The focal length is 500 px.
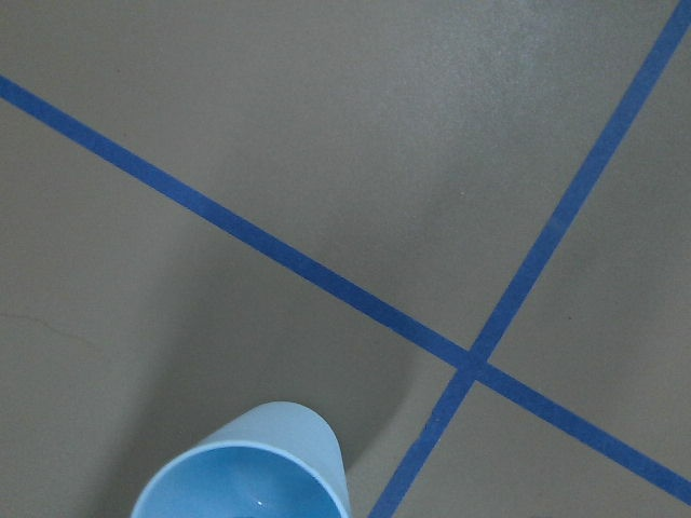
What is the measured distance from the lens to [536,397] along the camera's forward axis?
9.37 inches

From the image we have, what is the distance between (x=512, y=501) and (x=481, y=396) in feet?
0.173

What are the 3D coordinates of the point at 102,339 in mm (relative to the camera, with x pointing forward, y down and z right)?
(250, 41, -122)

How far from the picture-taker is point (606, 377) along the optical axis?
0.236 m

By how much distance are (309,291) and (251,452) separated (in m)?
0.082

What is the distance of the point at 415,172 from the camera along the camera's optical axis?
240 mm

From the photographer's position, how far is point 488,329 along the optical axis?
9.40 inches

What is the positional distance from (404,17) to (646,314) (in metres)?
0.182

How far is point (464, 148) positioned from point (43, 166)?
0.210 m

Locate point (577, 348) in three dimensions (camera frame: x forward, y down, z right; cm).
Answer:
(23.7, 4.3, 11.0)

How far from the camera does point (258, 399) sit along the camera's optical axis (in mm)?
246

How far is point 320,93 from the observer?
0.243 metres

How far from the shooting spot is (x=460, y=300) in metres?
0.239

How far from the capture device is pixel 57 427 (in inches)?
9.91

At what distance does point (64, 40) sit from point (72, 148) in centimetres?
5.5

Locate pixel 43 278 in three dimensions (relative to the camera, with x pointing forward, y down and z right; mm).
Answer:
(252, 11, -153)

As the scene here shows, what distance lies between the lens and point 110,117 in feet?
0.816

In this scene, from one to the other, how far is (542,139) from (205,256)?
17.2 cm
